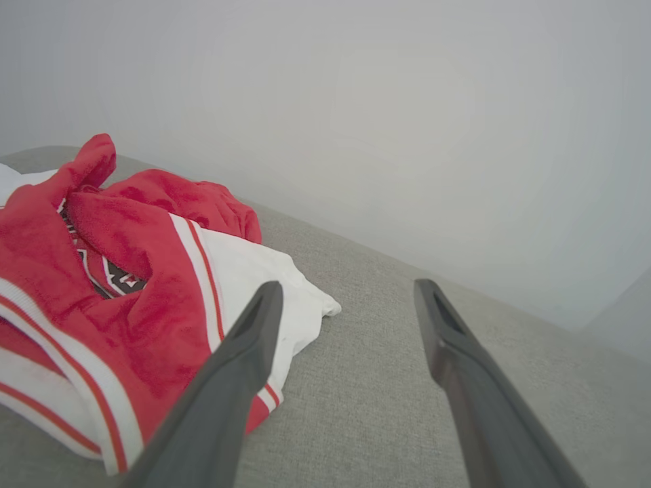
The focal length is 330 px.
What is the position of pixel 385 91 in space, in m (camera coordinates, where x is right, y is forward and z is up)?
(0.088, 0.481, 0.224)

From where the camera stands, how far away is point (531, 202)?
22.09 inches

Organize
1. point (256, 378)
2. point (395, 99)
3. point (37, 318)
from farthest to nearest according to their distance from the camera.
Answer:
point (395, 99)
point (37, 318)
point (256, 378)

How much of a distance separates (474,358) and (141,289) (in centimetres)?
20.4

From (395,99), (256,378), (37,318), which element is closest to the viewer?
(256,378)

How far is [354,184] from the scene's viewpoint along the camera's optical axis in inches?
22.60

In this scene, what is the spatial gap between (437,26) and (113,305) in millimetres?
477

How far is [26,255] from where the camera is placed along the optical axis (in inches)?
7.38

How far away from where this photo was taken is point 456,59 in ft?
1.461

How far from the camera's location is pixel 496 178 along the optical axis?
0.542 meters

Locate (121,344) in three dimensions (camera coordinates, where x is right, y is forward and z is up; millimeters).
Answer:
(-111, 191, -55)

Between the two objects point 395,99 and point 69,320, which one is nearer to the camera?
point 69,320

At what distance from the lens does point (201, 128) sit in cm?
55.5

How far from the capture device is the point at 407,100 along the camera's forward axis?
0.485 metres

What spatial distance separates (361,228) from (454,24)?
13.65 inches

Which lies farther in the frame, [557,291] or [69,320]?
[557,291]

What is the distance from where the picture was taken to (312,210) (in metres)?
0.611

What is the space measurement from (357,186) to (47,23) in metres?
0.521

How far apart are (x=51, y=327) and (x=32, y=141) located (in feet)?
1.983

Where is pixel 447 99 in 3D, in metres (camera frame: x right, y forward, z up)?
(0.181, 0.477, 0.215)

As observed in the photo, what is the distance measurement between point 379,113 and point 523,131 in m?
0.228

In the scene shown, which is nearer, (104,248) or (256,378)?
(256,378)

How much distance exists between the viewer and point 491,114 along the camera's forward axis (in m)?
0.484
